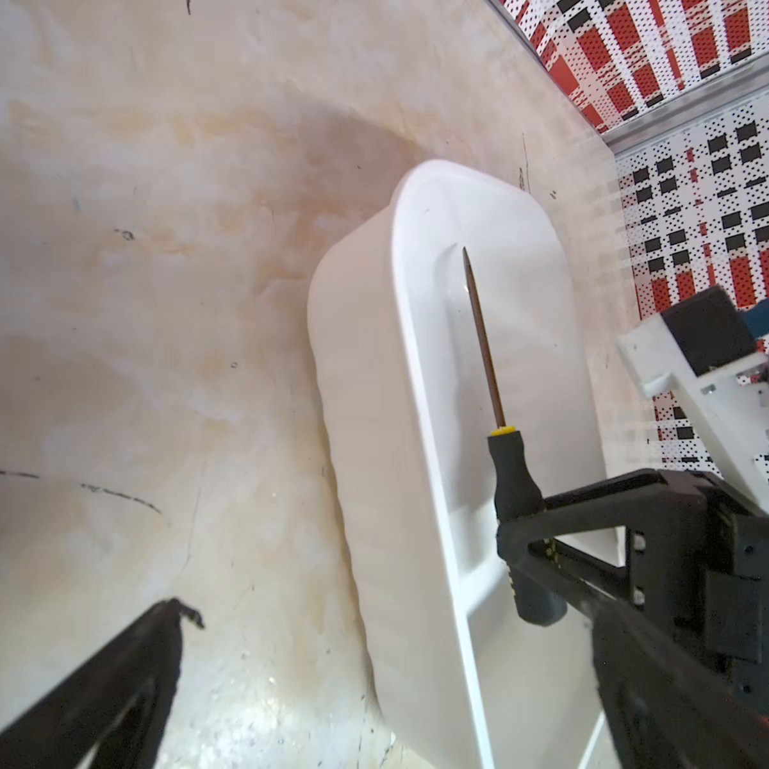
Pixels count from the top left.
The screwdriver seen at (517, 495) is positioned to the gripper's right.
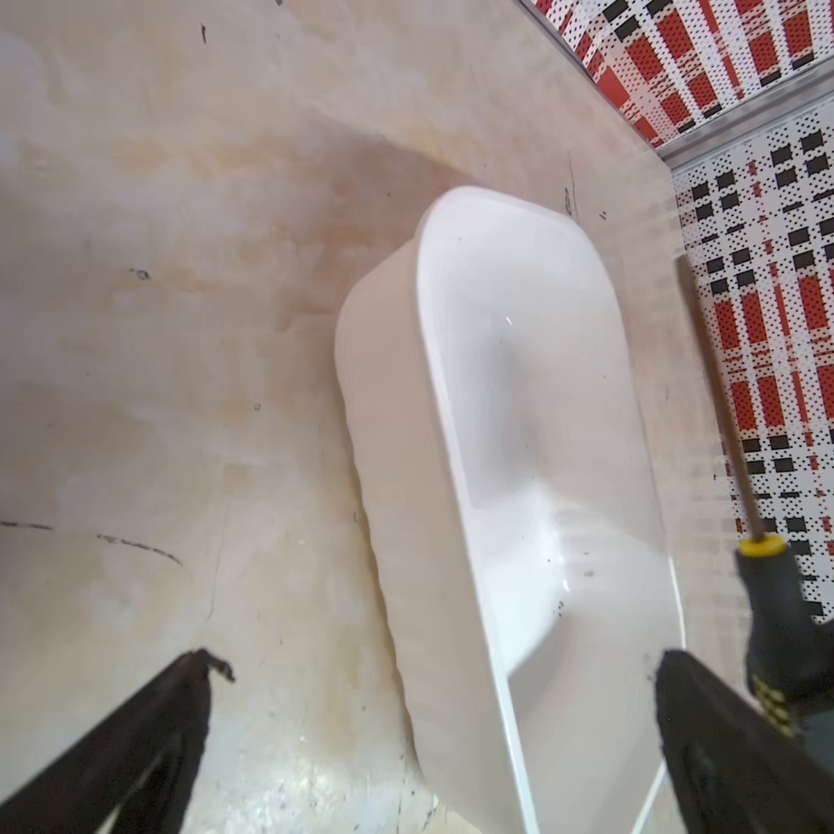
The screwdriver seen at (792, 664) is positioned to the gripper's right.
